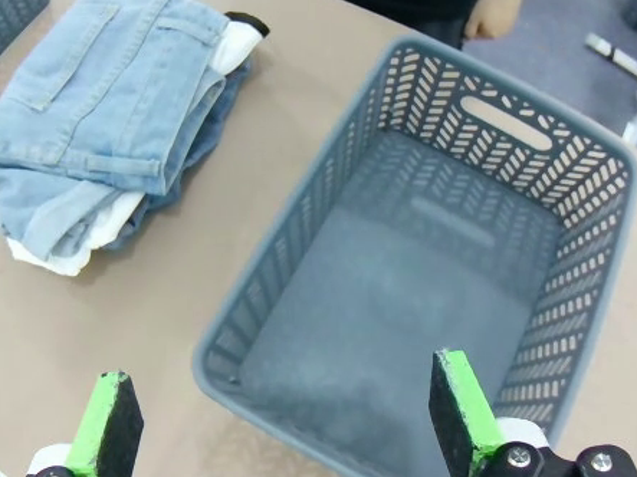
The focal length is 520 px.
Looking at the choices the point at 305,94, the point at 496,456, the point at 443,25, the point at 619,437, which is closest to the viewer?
the point at 496,456

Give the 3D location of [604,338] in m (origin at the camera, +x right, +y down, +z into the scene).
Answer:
(0.269, 0.093, 0.437)

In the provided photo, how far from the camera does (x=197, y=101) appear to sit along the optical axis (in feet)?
1.40

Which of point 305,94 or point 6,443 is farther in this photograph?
point 305,94

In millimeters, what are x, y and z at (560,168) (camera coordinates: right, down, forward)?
(209, -60, 418)

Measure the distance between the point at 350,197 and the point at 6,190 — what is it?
29.1 centimetres

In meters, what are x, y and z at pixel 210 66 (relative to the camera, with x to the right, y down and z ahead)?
(-0.094, -0.151, 0.438)

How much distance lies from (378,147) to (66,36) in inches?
12.27

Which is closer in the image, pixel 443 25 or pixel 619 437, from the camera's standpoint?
pixel 619 437

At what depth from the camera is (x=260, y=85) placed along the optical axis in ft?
1.68

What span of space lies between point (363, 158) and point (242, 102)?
0.438 ft

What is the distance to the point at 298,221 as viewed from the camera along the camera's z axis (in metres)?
0.37

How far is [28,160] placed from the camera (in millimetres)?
370

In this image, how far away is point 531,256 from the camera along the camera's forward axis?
0.46 m

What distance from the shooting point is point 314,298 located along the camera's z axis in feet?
1.42

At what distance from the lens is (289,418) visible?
39.9 centimetres

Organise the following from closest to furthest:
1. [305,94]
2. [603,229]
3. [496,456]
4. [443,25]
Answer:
[496,456], [603,229], [305,94], [443,25]

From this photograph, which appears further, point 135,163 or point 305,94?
point 305,94

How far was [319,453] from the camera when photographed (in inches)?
11.14

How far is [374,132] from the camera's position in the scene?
476mm

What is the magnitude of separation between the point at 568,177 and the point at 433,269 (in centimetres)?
14.5

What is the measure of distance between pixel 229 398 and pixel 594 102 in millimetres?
1770

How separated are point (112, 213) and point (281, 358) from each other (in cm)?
17.7
